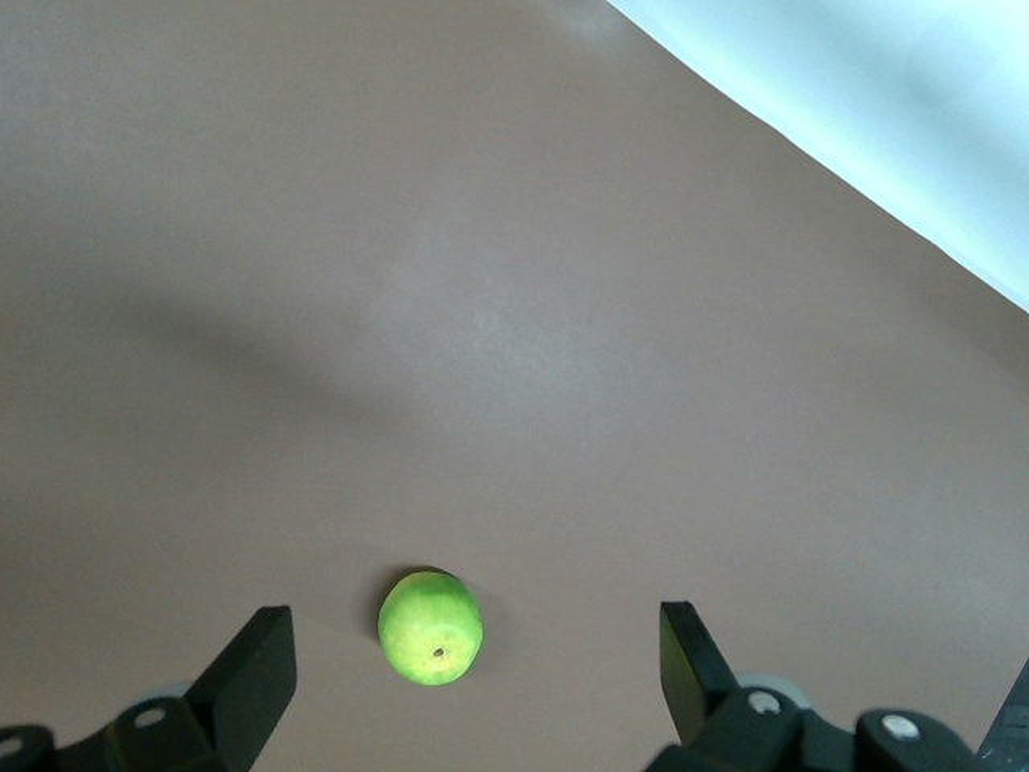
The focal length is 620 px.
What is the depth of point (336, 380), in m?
0.473
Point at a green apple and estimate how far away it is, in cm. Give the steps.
Position in the image: (430, 623)
Endpoints: (392, 590), (468, 666)
Apparent size = √((468 − 392)² + (666 − 590)²) = 107 px
Physical size ≈ 7.9 cm
Distance from the camera = focal length × physical size ÷ apparent size = 620 × 7.9 ÷ 107 = 45.8 cm
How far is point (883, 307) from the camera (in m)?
0.558
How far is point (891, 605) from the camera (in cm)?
59.8
